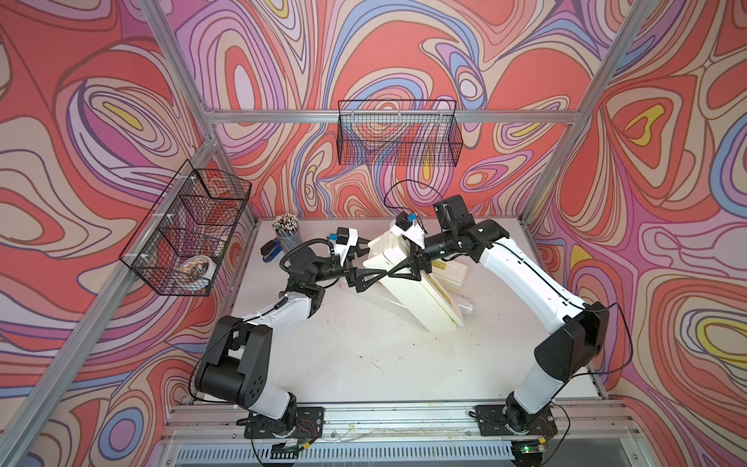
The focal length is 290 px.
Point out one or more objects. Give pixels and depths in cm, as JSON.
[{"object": "blue stapler", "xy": [269, 249], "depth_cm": 106.6}, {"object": "pencil cup", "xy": [286, 227], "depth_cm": 95.0}, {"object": "tape roll in basket", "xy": [202, 266], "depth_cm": 74.3}]
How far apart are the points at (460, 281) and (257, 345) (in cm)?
66.7
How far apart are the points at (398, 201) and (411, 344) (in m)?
0.591
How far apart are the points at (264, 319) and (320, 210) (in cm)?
78.0
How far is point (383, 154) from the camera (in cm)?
104.7
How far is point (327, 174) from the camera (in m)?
1.103
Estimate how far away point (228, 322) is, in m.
0.470
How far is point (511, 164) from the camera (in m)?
1.074
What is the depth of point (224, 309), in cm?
101.2
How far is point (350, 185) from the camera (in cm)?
114.8
